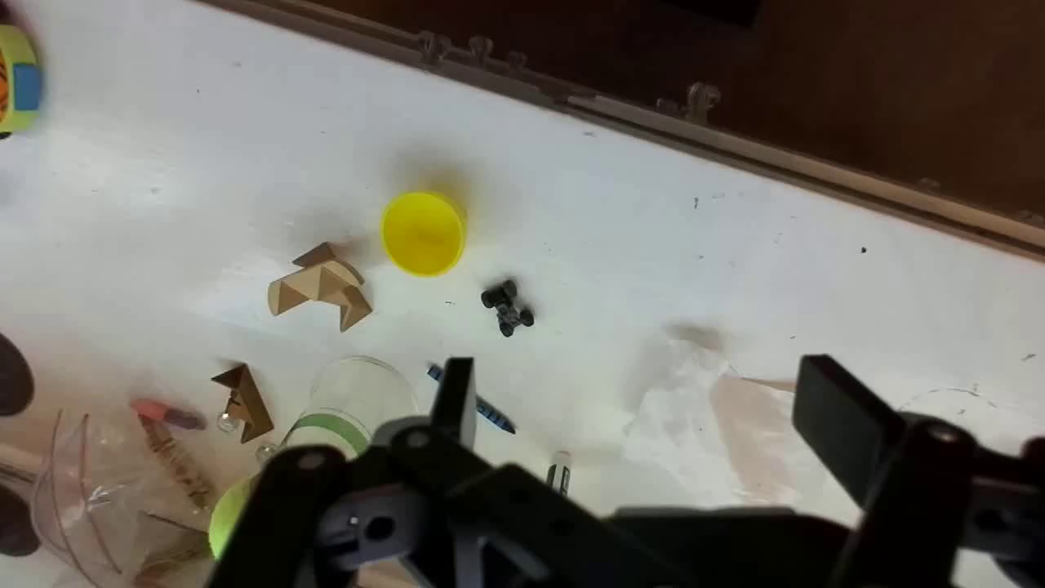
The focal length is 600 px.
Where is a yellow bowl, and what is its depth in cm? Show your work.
Position in the image: (422, 223)
Endpoints: (423, 192), (423, 276)
Span in pixels = 276 − 192 = 84 px
Real span ≈ 5.7 cm
Depth = focal length × real span ÷ span in pixels = 600 × 5.7 ÷ 84 = 40.7 cm
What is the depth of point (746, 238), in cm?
40.3
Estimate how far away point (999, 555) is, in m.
0.116
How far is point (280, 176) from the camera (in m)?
0.439
